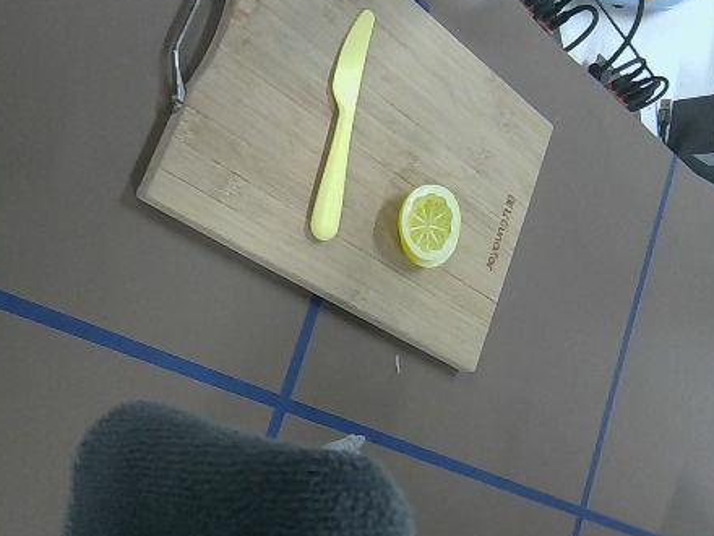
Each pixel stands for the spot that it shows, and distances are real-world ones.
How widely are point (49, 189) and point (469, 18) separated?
38.2 cm

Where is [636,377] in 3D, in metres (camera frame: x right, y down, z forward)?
(0.293, 0.115, 0.822)

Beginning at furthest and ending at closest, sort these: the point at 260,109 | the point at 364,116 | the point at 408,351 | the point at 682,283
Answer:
the point at 682,283 → the point at 408,351 → the point at 364,116 → the point at 260,109

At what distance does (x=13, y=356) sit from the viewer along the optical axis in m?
0.416

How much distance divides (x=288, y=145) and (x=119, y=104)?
0.117 metres

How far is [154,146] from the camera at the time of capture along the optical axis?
467mm

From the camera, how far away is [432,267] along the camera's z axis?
0.583 metres

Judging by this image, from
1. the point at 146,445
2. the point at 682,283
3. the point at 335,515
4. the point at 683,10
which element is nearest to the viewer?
the point at 335,515

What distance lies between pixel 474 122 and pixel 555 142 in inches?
5.05

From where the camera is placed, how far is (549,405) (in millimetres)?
730

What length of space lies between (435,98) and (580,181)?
0.719ft

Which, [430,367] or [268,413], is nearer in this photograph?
[268,413]

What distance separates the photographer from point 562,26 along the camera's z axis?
84.3 centimetres

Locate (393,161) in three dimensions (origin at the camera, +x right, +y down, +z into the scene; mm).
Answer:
(27, -80, 575)

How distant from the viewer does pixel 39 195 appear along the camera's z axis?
0.422m

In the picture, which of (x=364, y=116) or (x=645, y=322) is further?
(x=645, y=322)

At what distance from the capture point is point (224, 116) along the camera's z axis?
0.480 m

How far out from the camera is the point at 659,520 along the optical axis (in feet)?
2.825

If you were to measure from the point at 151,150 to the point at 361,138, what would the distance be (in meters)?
0.159

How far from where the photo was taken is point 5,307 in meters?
0.412

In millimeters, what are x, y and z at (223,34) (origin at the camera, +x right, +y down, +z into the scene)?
(-86, -149, 478)

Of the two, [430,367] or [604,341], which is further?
[604,341]

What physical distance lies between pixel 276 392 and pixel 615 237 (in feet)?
1.401
